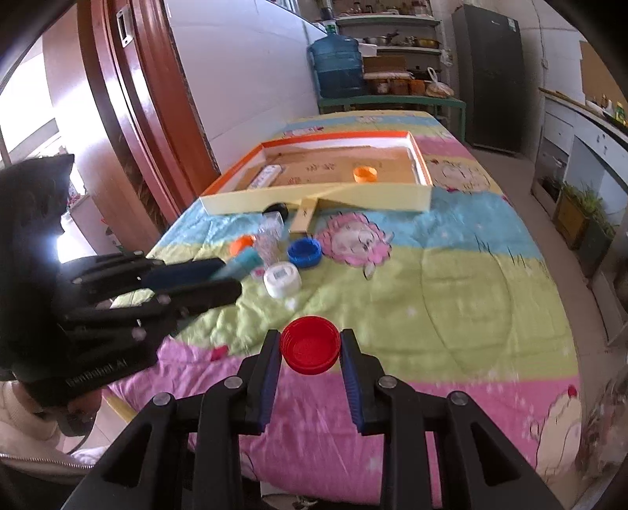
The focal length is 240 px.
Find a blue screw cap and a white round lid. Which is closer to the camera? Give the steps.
Blue screw cap: pixel (304, 253), depth ≈ 22.6 cm
White round lid: pixel (282, 279), depth ≈ 19.4 cm
Depths: 19.4 < 22.6
Closer: white round lid
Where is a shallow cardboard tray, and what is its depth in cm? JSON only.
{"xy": [315, 192], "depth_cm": 26.1}
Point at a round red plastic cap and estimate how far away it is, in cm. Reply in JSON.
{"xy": [310, 344], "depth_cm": 11.7}
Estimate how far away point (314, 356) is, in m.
0.11
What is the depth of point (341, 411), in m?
0.13
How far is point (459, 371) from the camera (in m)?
0.13
